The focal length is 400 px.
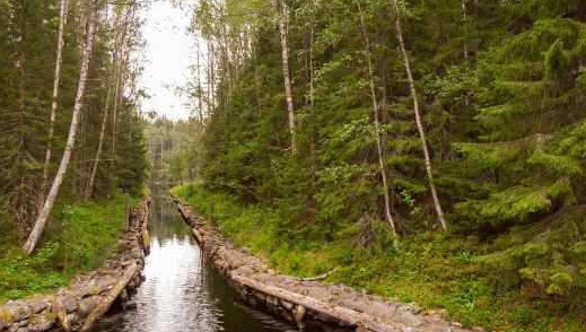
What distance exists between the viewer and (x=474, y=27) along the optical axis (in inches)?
543

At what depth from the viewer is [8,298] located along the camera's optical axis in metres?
11.0

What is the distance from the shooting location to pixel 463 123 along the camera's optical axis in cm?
1364

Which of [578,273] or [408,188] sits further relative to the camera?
[408,188]

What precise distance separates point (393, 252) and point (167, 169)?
66.8m

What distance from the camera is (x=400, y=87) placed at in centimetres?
1588

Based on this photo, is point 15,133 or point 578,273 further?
point 15,133

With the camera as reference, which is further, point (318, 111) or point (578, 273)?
point (318, 111)

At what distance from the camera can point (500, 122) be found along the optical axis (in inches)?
388

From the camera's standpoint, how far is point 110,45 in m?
29.2

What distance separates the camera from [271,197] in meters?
23.1

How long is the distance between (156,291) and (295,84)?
1357cm

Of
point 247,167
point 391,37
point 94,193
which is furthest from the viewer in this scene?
point 94,193

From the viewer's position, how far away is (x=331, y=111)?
54.7ft

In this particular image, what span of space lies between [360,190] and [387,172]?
1315mm

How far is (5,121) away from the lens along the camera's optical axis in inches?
550

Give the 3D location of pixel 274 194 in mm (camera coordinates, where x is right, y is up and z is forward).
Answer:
(-1048, -1650, 22787)

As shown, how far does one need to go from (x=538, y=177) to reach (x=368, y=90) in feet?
23.9

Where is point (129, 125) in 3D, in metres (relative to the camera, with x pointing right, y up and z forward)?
(-15.72, 3.85, 37.63)

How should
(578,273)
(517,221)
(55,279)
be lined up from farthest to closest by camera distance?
(55,279) → (517,221) → (578,273)

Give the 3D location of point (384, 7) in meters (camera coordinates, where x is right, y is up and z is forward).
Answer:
(3.27, 5.69, 14.57)

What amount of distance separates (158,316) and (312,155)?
334 inches

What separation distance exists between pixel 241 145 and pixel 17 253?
53.8 feet
